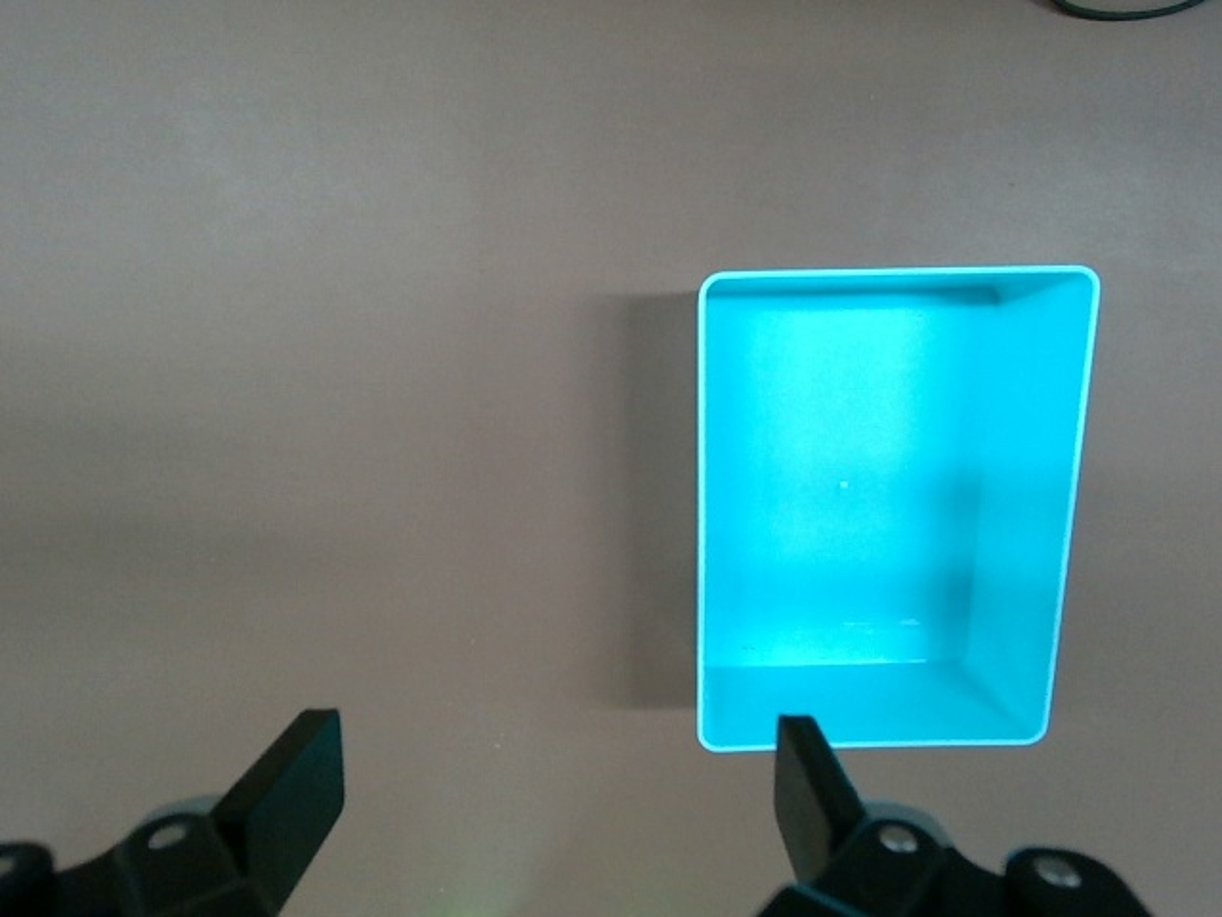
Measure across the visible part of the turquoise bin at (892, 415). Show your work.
Real size ≈ 24.9 cm
Opposite edges: (700, 507), (1072, 509)
Size in pixels = √((1072 - 700)² + (509 - 507)²) = 372 px
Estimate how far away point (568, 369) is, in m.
0.552
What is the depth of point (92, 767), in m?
0.622
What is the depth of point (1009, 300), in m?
0.528
